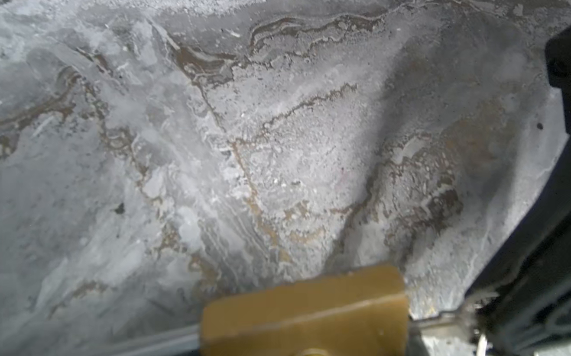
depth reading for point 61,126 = 12.8 centimetres.
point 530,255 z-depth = 6.8 centimetres.
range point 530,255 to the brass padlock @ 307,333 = 5.9 centimetres.
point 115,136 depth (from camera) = 12.9 centimetres.
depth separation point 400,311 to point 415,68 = 10.3 centimetres.
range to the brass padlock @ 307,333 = 6.3 centimetres.
